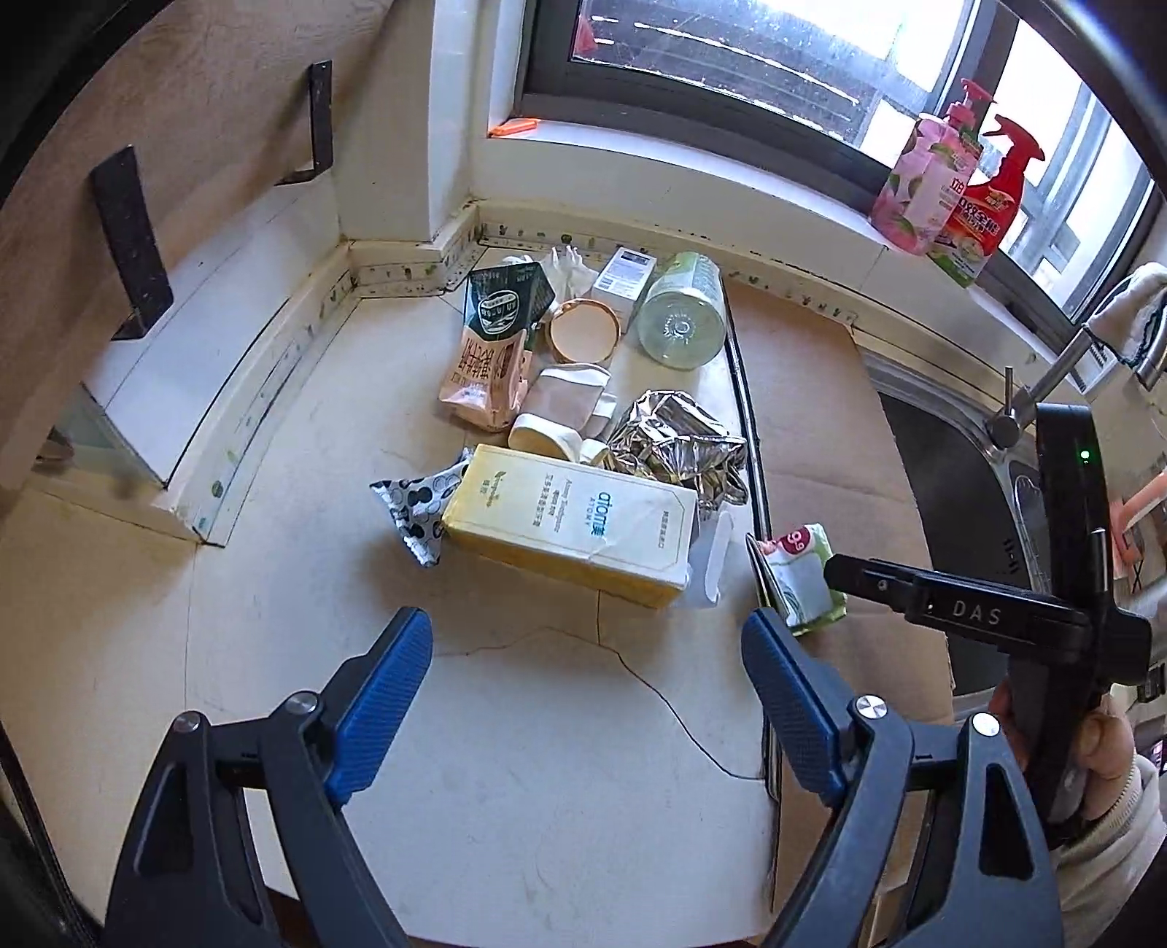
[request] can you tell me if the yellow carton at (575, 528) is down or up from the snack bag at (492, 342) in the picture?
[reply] down
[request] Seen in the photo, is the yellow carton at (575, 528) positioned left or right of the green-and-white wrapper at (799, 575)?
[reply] left
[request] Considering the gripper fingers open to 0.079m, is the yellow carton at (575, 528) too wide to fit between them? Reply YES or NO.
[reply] NO
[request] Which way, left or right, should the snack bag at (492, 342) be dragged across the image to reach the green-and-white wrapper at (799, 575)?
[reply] right
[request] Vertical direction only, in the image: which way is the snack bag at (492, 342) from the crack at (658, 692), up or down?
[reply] up
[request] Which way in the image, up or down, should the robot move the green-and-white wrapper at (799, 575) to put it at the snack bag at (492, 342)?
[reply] up
